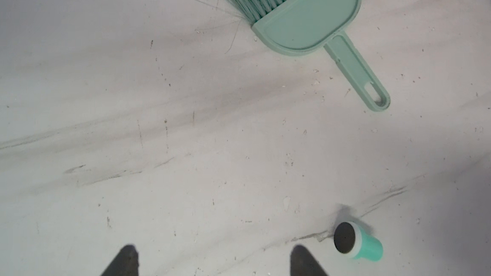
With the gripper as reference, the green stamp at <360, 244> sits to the right.
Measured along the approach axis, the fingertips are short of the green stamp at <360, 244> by 9 centimetres.
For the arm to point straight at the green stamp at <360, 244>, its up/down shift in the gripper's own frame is 11 centimetres down.
